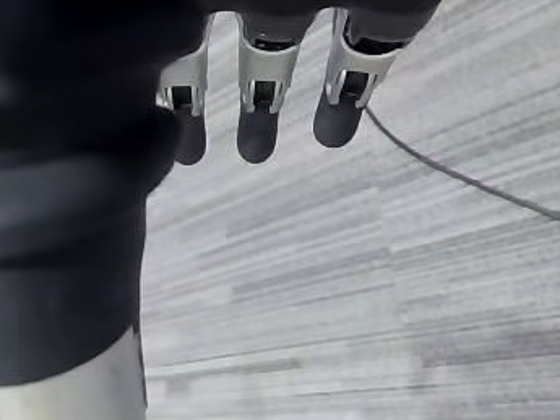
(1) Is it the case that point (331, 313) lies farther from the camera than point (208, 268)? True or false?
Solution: False
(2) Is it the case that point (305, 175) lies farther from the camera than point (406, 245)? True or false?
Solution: True
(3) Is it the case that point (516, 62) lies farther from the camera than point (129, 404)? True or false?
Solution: True
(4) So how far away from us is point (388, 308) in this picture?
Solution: 26.5 inches
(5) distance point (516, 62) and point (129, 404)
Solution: 27.1 inches
